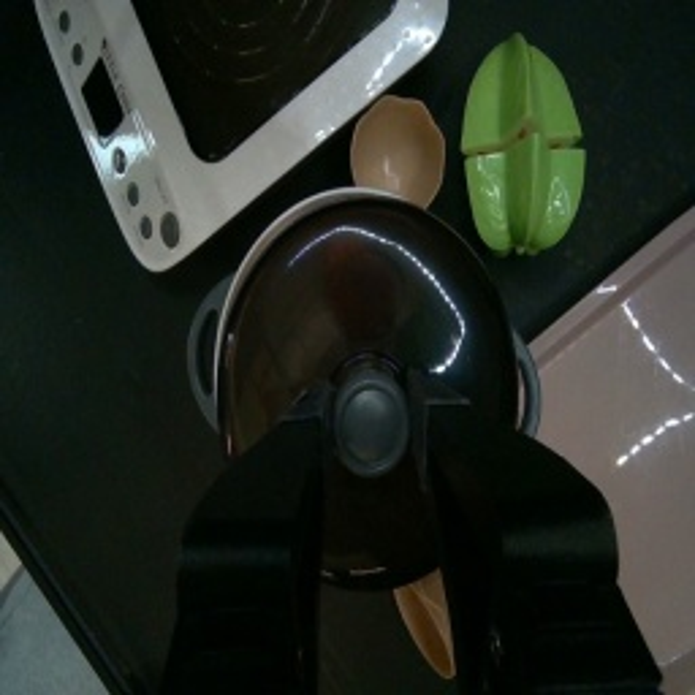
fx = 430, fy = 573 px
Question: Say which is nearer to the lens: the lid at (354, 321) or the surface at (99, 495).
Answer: The lid at (354, 321)

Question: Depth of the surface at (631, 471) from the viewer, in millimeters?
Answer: 210 mm

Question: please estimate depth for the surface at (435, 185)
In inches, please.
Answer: 8 in

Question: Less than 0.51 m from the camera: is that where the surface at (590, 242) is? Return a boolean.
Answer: True

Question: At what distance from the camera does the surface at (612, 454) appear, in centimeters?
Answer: 21 cm

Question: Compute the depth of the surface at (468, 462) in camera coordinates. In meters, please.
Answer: 0.09 m

